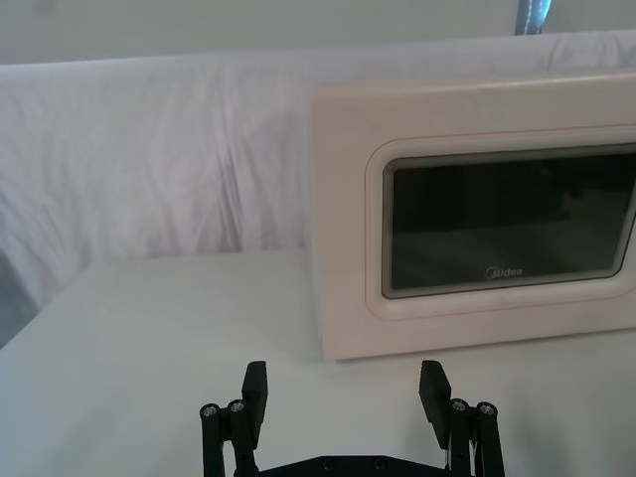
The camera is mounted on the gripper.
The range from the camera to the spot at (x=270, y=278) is 0.556 m.
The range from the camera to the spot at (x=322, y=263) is 0.320 m.
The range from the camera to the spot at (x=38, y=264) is 0.696 m.
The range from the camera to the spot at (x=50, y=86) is 0.598 m.
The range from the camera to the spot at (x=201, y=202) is 0.677 m.
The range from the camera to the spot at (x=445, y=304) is 0.356 m.
